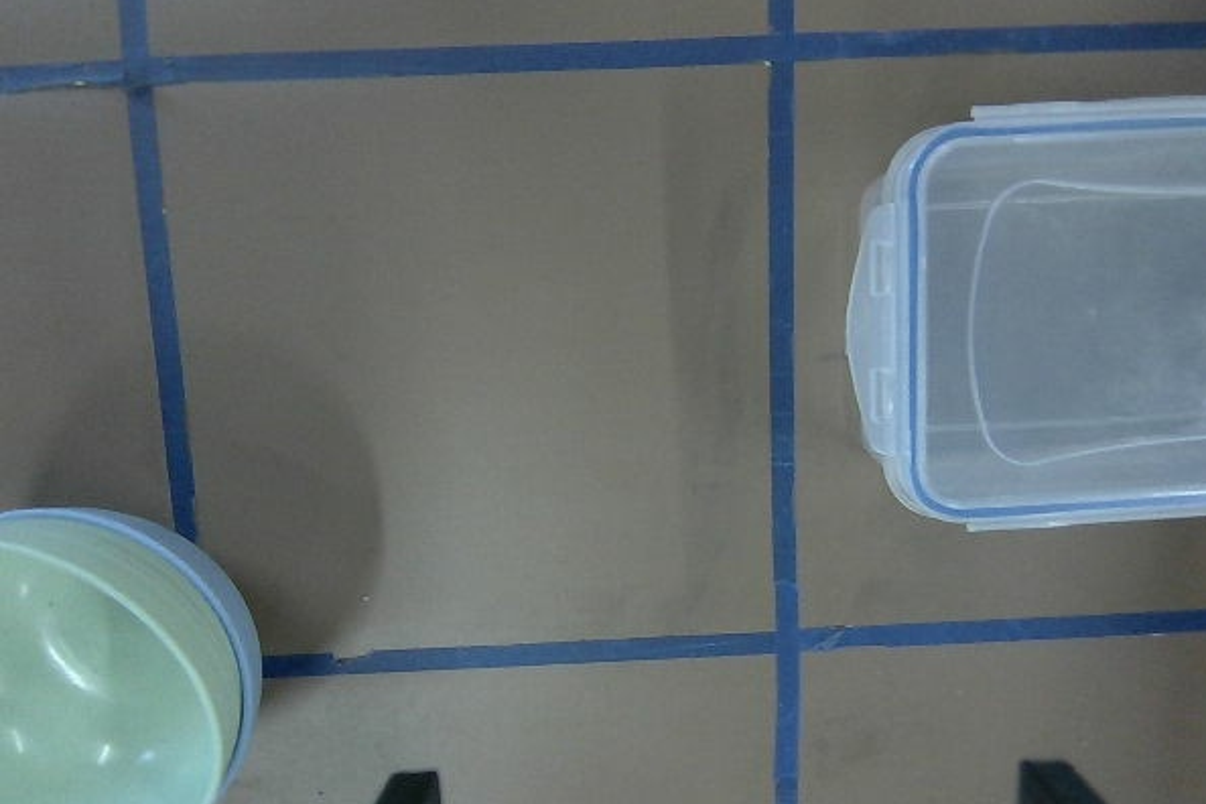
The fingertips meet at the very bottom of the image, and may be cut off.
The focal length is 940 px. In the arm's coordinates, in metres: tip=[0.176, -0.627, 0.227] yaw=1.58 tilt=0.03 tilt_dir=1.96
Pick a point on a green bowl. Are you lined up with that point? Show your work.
Green bowl: at (118, 668)
Going straight down, the gripper lands at: (667, 530)
Gap right in the image ≈ -0.228 m
Gap up in the image ≈ -0.051 m
Image right, in the arm's axes = (cos(yaw), sin(yaw)) = (cos(1.58), sin(1.58)) = (-0.009, 1.000)
Image up, in the arm's axes = (-sin(yaw), cos(yaw)) = (-1.000, -0.009)
Move = gap right · image right + gap up · image up = -0.228 · (-0.009, 1.000) + (-0.051) · (-1.000, -0.009) = (0.053, -0.228) m
Goal = tip + move = (0.176, -0.627) + (0.053, -0.228) = (0.229, -0.855) m
Length of the move = √(0.053² + (-0.228)²) = 0.234 m
Lined up (within 0.02 m)? 0.234 ≥ 0.02, so no
